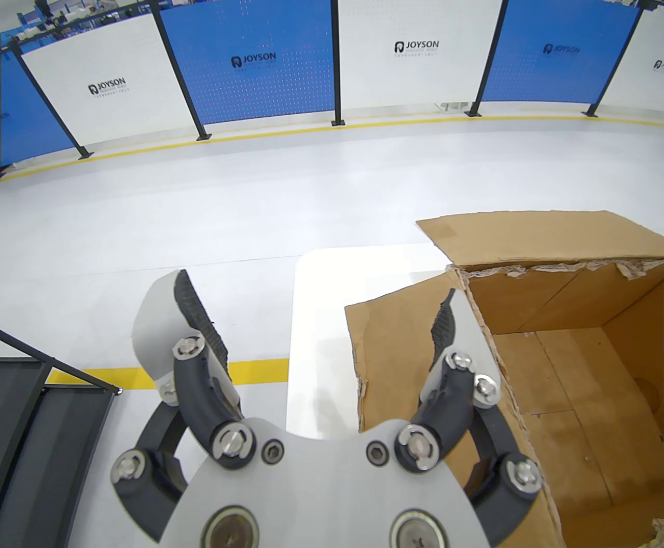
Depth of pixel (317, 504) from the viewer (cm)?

~6.3 centimeters

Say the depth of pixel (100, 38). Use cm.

~182.8 centimeters

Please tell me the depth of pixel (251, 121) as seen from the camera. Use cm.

~250.7 centimeters

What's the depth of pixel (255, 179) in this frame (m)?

~1.953 meters

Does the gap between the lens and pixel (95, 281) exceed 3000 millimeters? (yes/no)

no

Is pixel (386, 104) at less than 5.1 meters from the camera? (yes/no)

yes

